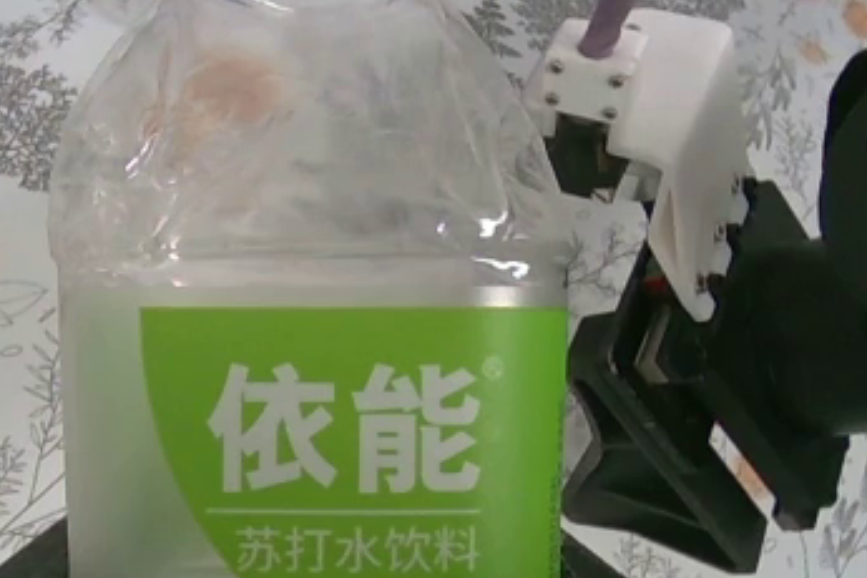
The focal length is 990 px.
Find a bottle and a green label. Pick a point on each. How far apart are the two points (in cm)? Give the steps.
Bottle: at (310, 239), depth ≈ 9.5 cm
Green label: at (360, 456), depth ≈ 9.3 cm
Offset across the image ≈ 2.1 cm
Depth offset = 9.5 − 9.3 = 0.2 cm
Straight-line distance = √(offset across the image² + depth offset²) = √(2.1² + 0.2²) = 2.1 cm
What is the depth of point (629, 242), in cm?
43.8
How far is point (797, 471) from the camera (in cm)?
27.7
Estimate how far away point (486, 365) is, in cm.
9.4
